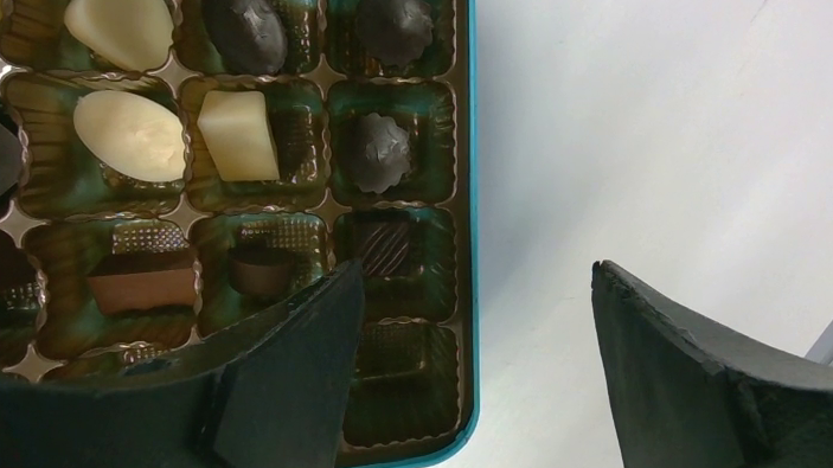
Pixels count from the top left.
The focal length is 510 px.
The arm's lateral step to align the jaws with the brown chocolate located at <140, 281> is 0.114 metres left.
